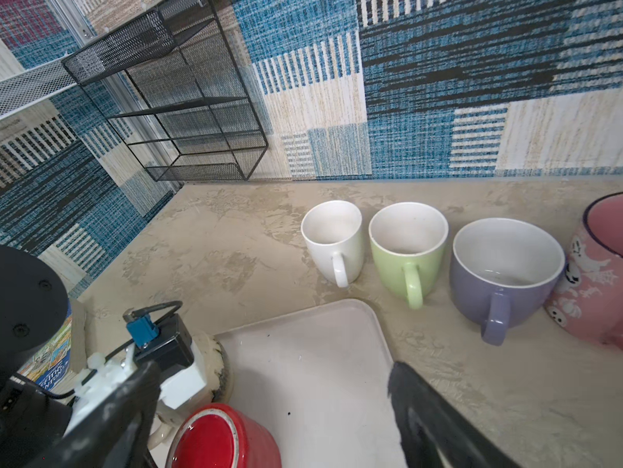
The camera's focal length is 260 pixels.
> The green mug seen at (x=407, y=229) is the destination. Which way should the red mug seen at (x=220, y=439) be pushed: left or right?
right
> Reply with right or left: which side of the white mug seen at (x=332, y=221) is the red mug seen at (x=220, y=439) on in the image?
left
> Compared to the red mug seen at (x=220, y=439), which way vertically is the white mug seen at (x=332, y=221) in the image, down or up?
up
